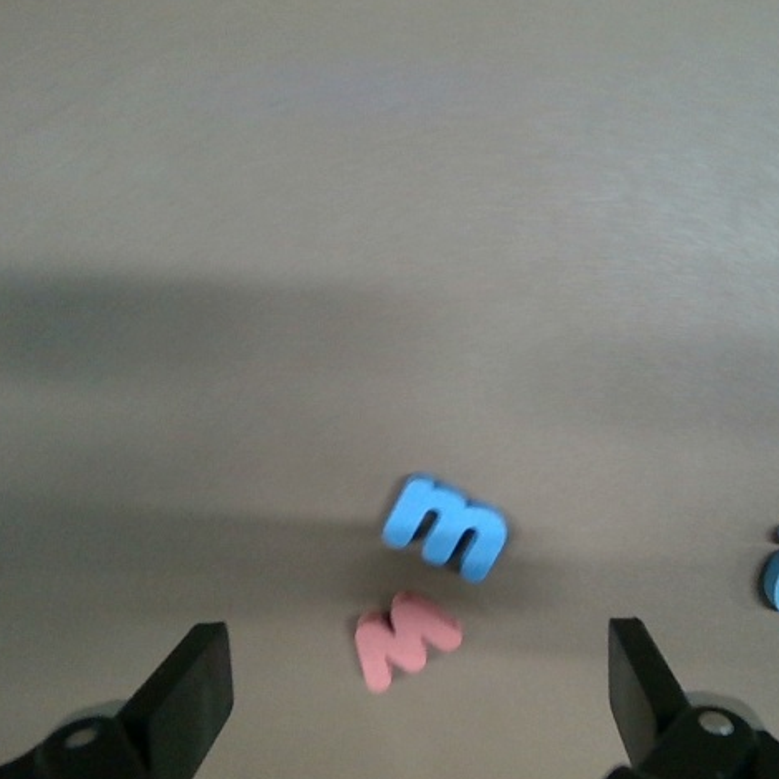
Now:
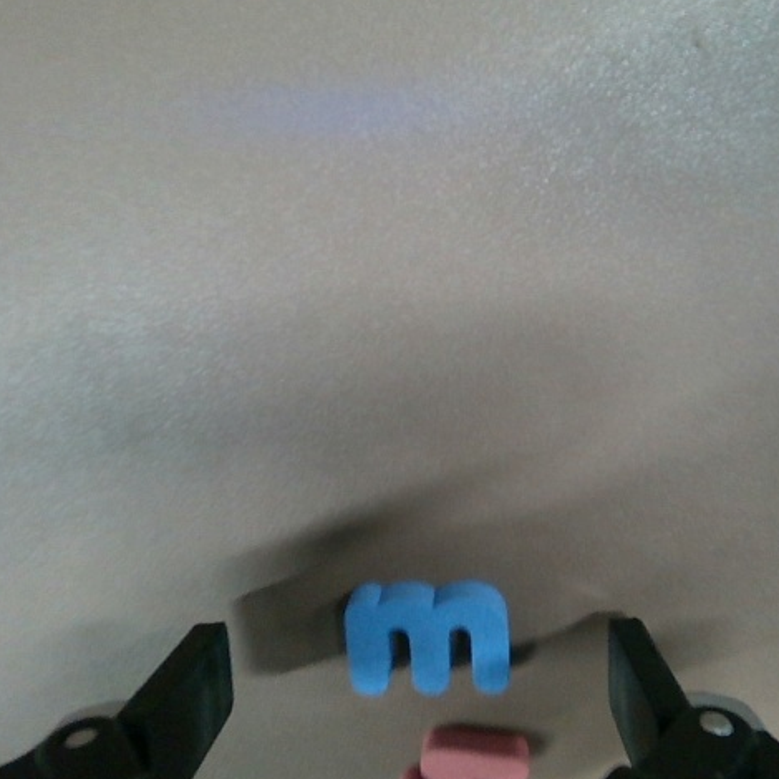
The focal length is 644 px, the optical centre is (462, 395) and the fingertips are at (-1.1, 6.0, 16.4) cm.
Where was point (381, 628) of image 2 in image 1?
[426, 505]
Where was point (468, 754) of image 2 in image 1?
[427, 614]
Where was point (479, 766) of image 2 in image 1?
[429, 627]
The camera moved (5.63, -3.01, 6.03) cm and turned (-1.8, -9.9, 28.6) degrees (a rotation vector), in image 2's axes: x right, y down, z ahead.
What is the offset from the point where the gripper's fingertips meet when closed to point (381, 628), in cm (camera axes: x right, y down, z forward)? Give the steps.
Same point in image 1: (426, 505)
Lens distortion: small
Without the rotation = (426, 505) rotated by (1.8, 9.9, -28.6) degrees = (586, 463)
Disparity in x = 586 - 381 = 205 px
Pixels from centre = 586 - 462 = 124 px
Depth = (focal length * move right - pixels from centre * move ahead) / disparity = (644 * 5.63 - 124 * 6.03) / 205 = (3625.72 - 747.72) / 205 = 2878 / 205 = 14.0 cm
Right of the camera = (x - centre x) * depth / focal length = (381 - 462) * 14.0 / 644 = -1.8 cm
Down from the camera = (y - centre y) * depth / focal length = (628 - 395) * 14.0 / 644 = 5.1 cm
Offset = (right, down, depth) - fingertips = (-1.8, 5.1, 14.0) - (-1.1, 6.0, 16.4) = (-0.7, -0.9, -2.4) cm
Between the fingers? maybe
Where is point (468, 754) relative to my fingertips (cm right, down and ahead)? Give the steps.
Same point in image 1: (427, 614)
Lens distortion: small
Without the rotation = (427, 614) rotated by (1.8, 9.9, -28.6) degrees = (640, 559)
Disparity in y = 559 - 754 = -195 px
Pixels from centre = 559 - 395 = 164 px
Depth = (focal length * move down - pixels from centre * move ahead) / disparity = (644 * (-3.01) - 164 * 6.03) / (-195) = (-1938.44 - 988.92) / (-195) = -2927.36 / (-195) = 15.0 cm
Right of the camera = (x - centre x) * depth / focal length = (468 - 462) * 15.0 / 644 = 0.1 cm
Down from the camera = (y - centre y) * depth / focal length = (754 - 395) * 15.0 / 644 = 8.4 cm
Offset = (right, down, depth) - fingertips = (0.1, 8.4, 15.0) - (-1.1, 6.0, 16.4) = (1.2, 2.4, -1.4) cm
Between the fingers? no
